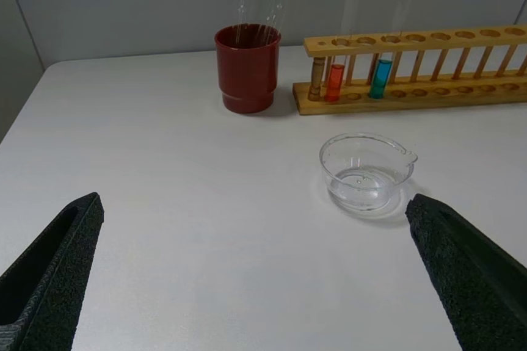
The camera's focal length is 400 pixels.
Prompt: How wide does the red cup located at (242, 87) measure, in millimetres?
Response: Approximately 74 mm

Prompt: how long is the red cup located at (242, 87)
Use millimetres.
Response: Approximately 114 mm

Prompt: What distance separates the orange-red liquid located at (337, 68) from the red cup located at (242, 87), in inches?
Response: Approximately 4.8 in

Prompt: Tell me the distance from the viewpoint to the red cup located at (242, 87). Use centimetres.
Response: Approximately 49.9 cm

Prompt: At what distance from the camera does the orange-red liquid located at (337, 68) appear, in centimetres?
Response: Approximately 49.5 cm

